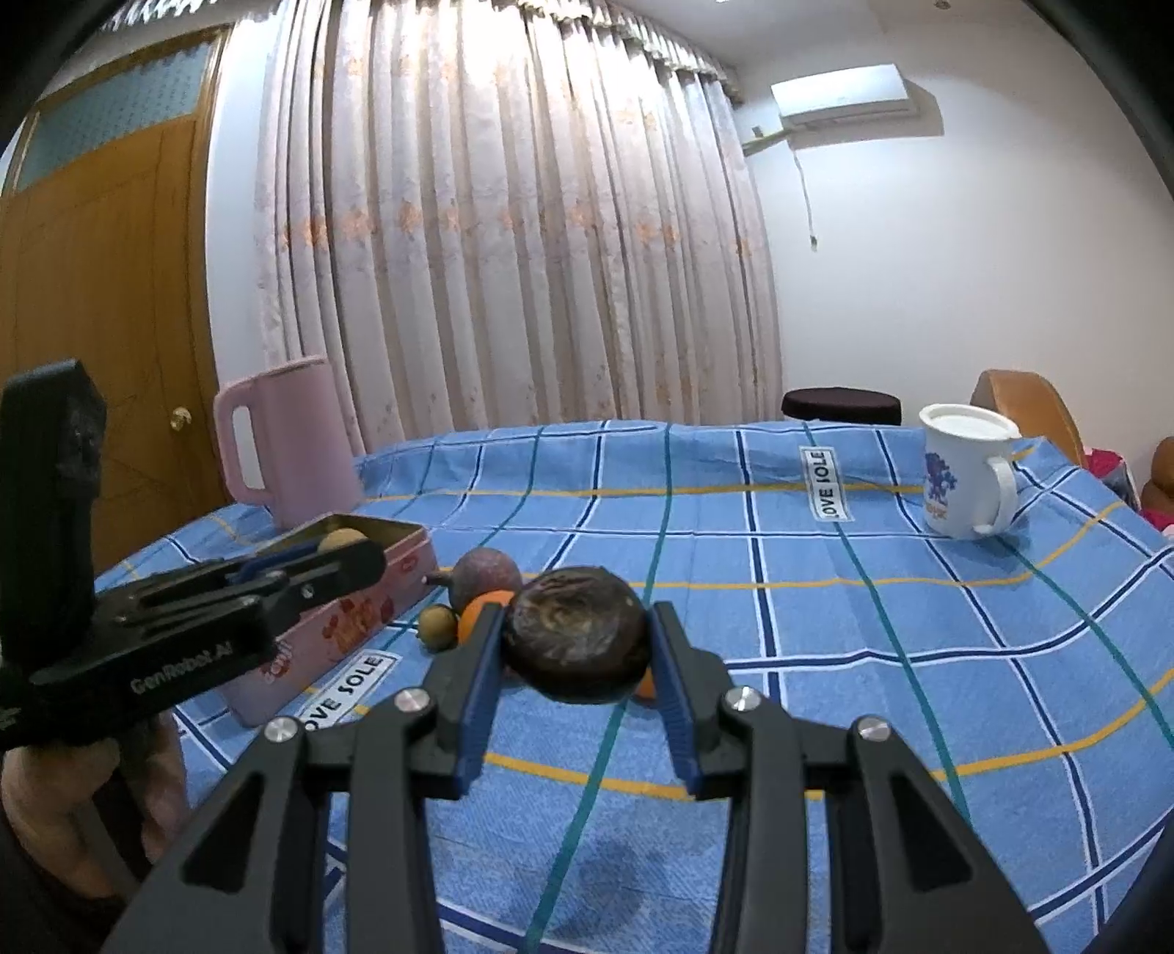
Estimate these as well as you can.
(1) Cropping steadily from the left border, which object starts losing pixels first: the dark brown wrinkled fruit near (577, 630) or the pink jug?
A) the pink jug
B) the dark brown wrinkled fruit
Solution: A
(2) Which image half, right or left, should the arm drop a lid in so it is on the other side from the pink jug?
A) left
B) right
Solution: B
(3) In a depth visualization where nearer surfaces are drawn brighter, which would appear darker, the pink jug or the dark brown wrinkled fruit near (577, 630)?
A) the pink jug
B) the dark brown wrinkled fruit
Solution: A
